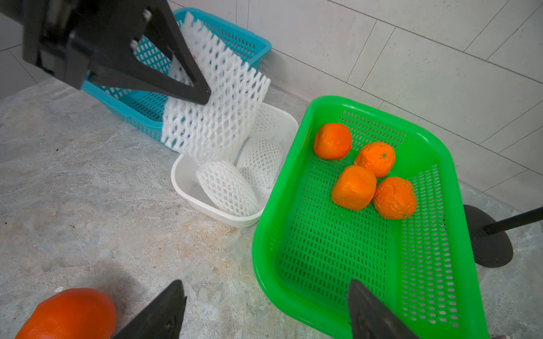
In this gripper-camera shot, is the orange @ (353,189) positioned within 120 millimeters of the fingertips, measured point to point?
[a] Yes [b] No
b
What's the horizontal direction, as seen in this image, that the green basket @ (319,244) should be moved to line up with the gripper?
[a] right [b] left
b
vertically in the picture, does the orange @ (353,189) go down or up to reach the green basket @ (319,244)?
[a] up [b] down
b
